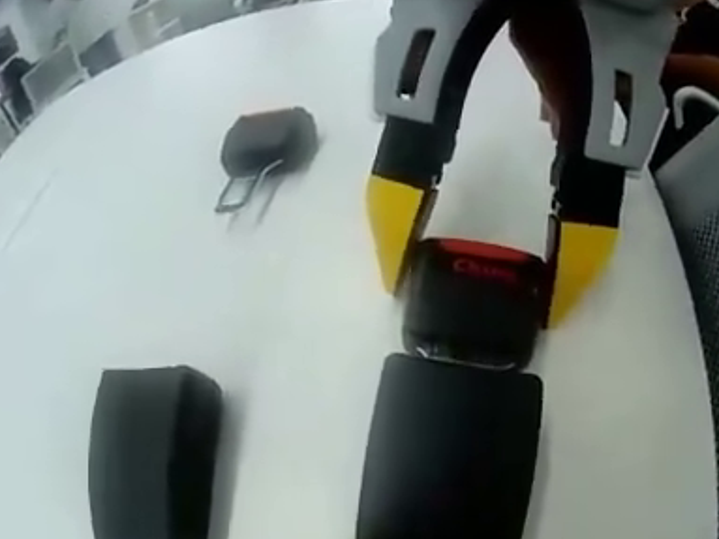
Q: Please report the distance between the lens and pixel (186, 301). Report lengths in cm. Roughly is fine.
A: 18 cm
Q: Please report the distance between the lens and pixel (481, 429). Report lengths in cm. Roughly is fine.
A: 10 cm
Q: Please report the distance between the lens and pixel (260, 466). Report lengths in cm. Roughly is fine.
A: 13 cm
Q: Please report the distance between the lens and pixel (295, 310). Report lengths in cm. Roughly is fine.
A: 17 cm
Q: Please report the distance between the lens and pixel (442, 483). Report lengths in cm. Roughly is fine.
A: 10 cm
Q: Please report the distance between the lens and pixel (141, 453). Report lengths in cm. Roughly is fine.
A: 11 cm
